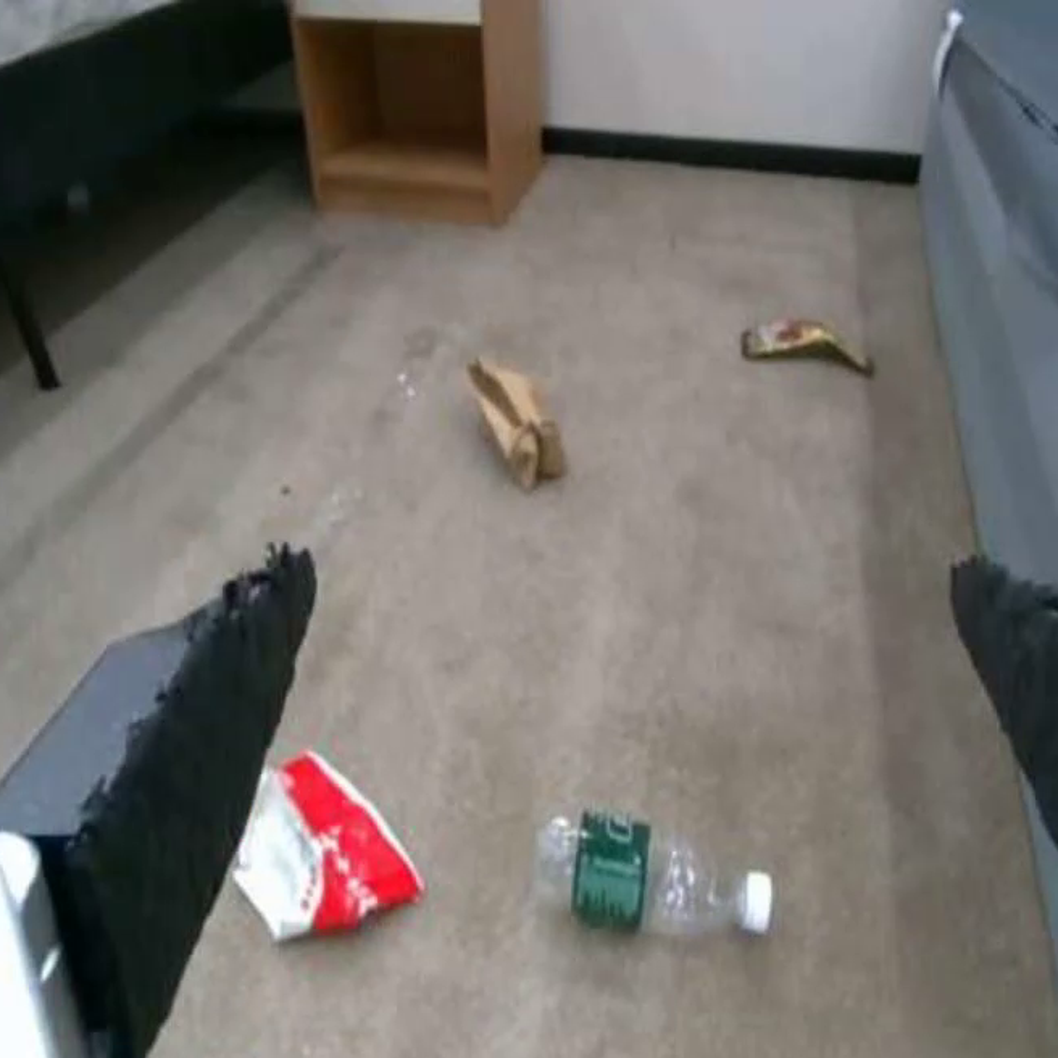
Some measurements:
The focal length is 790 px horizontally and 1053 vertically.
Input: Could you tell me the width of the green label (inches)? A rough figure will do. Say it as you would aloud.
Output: Two inches.
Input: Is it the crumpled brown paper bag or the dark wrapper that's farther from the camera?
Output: The dark wrapper.
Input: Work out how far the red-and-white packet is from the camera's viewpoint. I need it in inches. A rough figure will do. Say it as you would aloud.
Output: Twenty-five inches.
